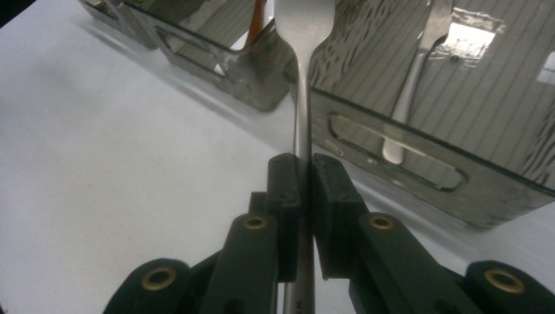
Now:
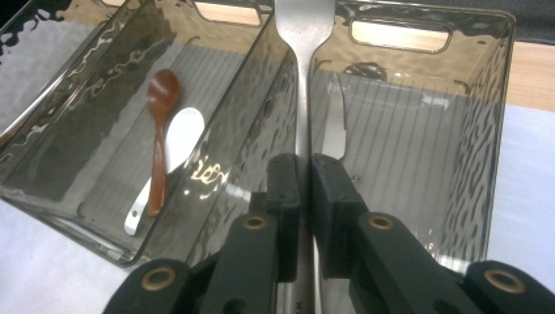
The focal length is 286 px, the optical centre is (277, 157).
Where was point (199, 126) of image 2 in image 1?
out of view
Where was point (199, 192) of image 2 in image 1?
hidden
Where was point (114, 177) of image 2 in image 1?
[207, 33]
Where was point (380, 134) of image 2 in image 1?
[490, 21]
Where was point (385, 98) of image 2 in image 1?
out of view
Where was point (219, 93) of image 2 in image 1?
out of view
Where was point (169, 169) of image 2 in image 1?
[265, 23]
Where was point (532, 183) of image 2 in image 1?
out of view
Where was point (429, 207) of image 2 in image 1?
[538, 88]
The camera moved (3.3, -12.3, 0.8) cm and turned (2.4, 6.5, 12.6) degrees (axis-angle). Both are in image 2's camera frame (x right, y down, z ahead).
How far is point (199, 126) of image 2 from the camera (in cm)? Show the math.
Same point in image 1: out of view, so can't triangulate
Depth by eye ≈ 28.2 cm
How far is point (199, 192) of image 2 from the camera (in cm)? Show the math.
Same point in image 1: hidden, so can't triangulate
Depth by eye ≈ 22.5 cm
